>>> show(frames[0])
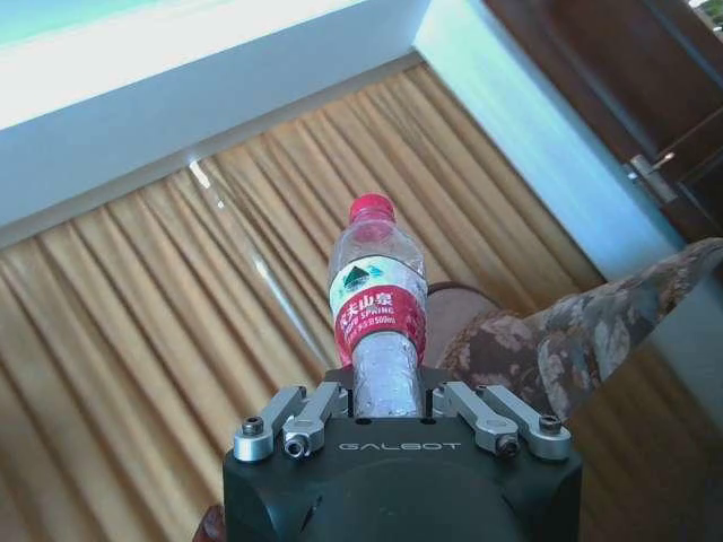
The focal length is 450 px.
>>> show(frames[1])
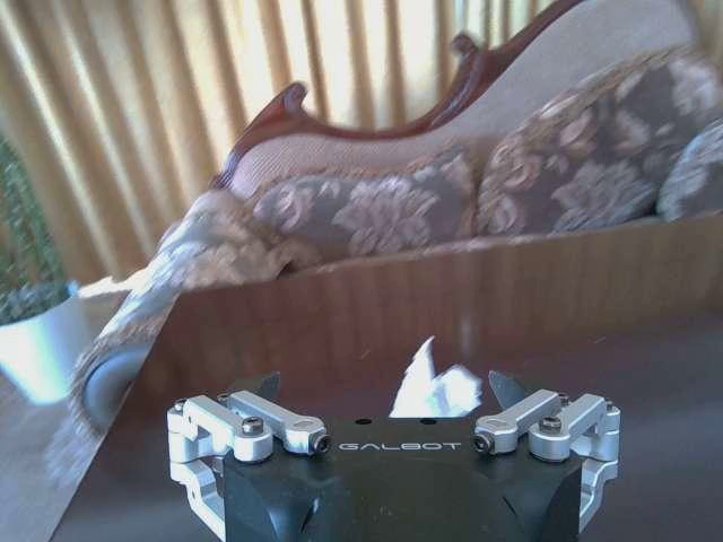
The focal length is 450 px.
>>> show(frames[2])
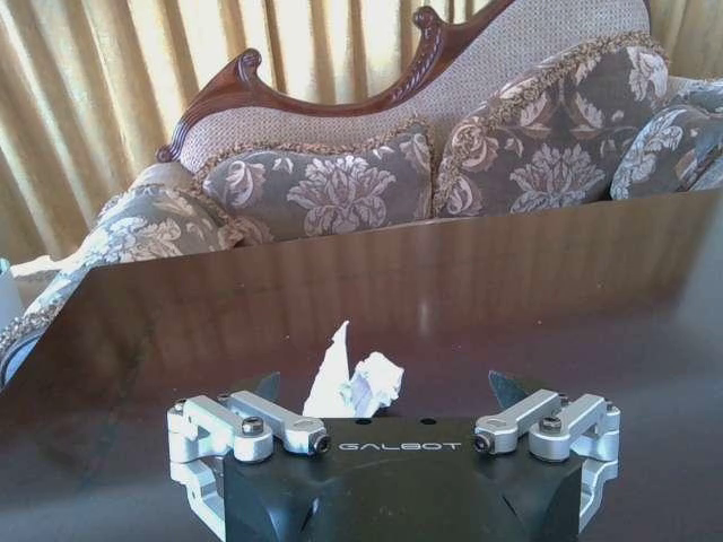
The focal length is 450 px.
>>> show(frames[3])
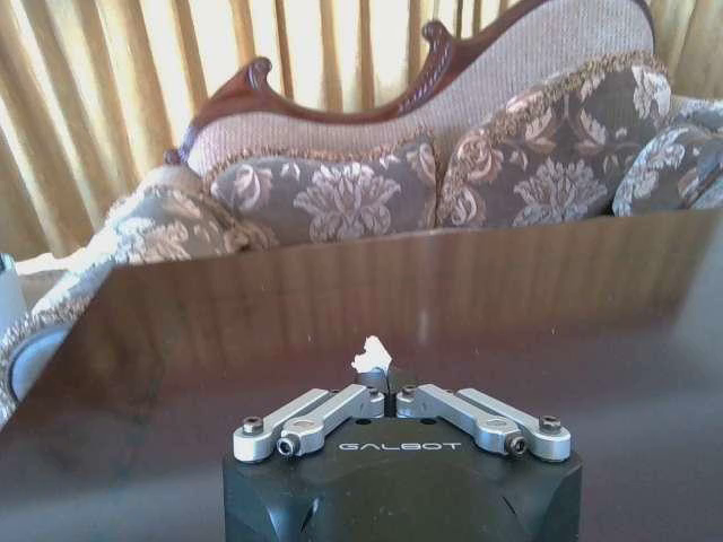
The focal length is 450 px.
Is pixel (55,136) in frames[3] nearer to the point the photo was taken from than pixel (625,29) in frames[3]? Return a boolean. false
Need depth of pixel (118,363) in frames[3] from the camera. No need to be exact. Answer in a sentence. It's about 0.3 m away.
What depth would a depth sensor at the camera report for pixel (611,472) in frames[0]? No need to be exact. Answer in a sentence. I'd estimate 2.4 m.
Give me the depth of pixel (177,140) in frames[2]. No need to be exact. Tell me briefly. 1.4 m, roughly.
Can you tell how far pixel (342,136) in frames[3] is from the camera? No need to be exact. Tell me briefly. Approximately 1.4 m.
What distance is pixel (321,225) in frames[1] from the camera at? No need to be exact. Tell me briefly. Estimated at 1.3 m.
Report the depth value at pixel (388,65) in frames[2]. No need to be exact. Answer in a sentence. The camera is 1.9 m from pixel (388,65) in frames[2].
